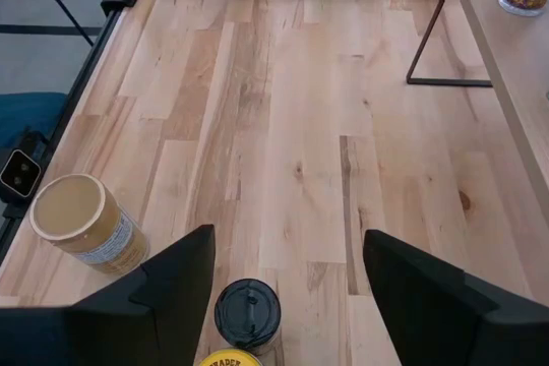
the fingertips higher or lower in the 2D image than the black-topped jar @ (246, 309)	higher
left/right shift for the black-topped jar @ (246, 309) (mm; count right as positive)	-20
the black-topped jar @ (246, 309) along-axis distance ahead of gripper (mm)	79
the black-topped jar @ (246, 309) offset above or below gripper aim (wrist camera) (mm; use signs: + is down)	98
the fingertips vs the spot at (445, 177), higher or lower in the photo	lower
